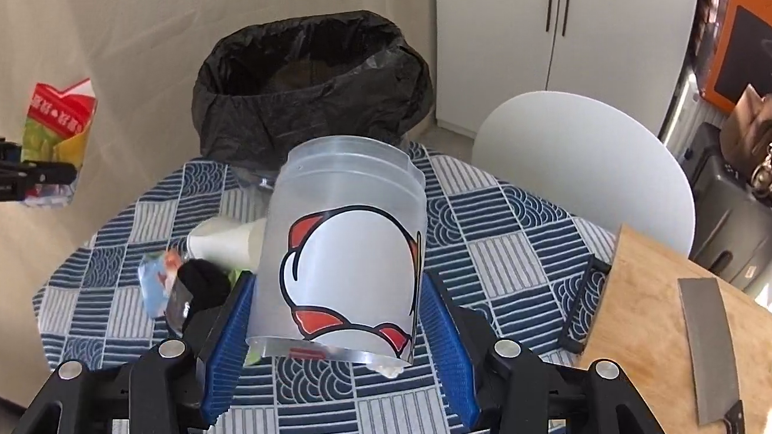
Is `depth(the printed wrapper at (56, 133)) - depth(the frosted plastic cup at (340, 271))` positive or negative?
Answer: positive
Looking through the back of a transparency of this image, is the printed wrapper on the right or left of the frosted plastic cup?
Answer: right
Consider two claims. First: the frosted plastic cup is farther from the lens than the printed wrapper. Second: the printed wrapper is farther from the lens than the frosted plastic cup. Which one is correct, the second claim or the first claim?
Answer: the second claim
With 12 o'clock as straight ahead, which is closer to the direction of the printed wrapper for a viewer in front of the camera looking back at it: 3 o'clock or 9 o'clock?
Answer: 3 o'clock
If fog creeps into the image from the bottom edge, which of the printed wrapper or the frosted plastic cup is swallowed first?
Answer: the frosted plastic cup
